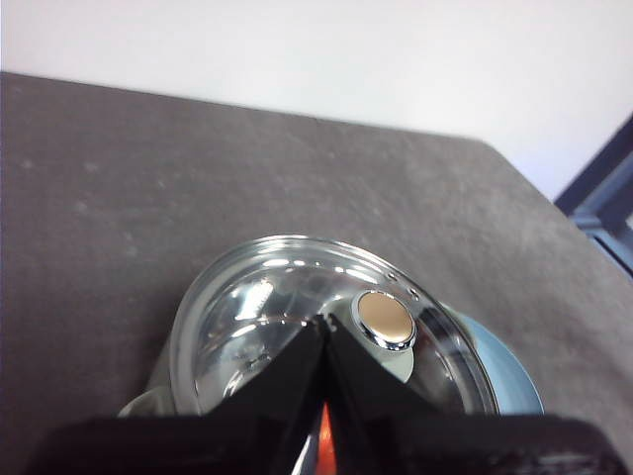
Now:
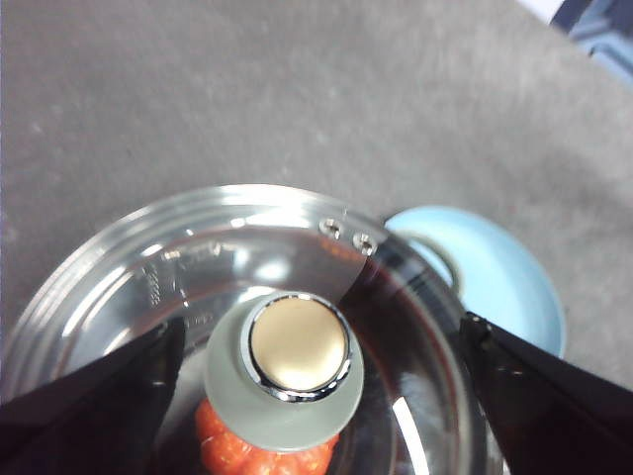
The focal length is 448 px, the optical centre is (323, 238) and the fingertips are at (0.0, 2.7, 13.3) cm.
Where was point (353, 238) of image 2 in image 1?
[407, 288]
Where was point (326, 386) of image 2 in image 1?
[404, 344]
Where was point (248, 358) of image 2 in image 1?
[357, 318]
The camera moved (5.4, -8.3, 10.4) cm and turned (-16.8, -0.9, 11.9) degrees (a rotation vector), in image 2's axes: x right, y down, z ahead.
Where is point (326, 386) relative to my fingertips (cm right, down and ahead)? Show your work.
Match in image 1: (404, 344)
Lens distortion: small
Corrected for the turn = (404, 344) rotated by (16.8, 0.9, -11.9) degrees = (416, 192)
Disparity in y = 192 - 386 = -194 px
Pixels from centre = 192 - 238 = -46 px
Depth = (focal length × move down - pixels from centre × move ahead) / disparity = (448 × (-8.3) - (-46) × 10.4) / (-194) = (-3718.4 - (-478.4)) / (-194) = -3240 / (-194) = 16.7 cm
Right of the camera = (x - centre x) × depth / focal length = (326 - 323) × 16.7 / 448 = 0.1 cm
Down from the camera = (y - centre y) × depth / focal length = (386 - 238) × 16.7 / 448 = 5.5 cm
From the fingertips = (right, down, depth) - fingertips = (0.1, 5.5, 16.7) - (0.0, 2.7, 13.3) = (0.1, 2.8, 3.4) cm
Would the fingertips close on that exact spot? no
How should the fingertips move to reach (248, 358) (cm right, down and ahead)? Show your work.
Match in image 1: (357, 318)
Lens distortion: small
Corrected for the turn = (357, 318) rotated by (16.8, 0.9, -11.9) degrees = (366, 177)
Disparity in y = 177 - 358 = -181 px
Pixels from centre = 177 - 238 = -61 px
Depth = (focal length × move down - pixels from centre × move ahead) / disparity = (448 × (-8.3) - (-61) × 10.4) / (-181) = (-3718.4 - (-634.4)) / (-181) = -3084 / (-181) = 17.0 cm
Right of the camera = (x - centre x) × depth / focal length = (248 - 323) × 17.0 / 448 = -2.8 cm
Down from the camera = (y - centre y) × depth / focal length = (358 - 238) × 17.0 / 448 = 4.6 cm
From the fingertips = (right, down, depth) - fingertips = (-2.8, 4.6, 17.0) - (0.0, 2.7, 13.3) = (-2.8, 1.9, 3.7) cm
Would the fingertips close on that exact spot? no
